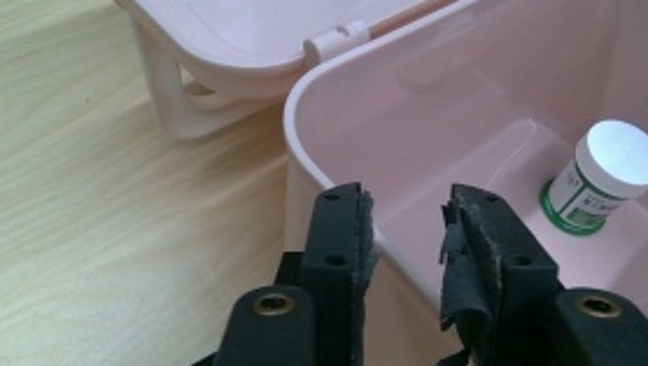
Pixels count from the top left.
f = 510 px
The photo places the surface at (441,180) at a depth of 11.3 inches.
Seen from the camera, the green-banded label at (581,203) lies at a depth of 10.0 inches.
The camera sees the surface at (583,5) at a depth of 9.5 inches.
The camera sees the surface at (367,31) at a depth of 6.1 inches.
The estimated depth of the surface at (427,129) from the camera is 9.2 inches.
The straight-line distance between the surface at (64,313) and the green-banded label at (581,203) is 10.0 inches.
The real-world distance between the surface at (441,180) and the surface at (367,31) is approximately 5.9 inches.
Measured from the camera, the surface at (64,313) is 8.9 inches away.
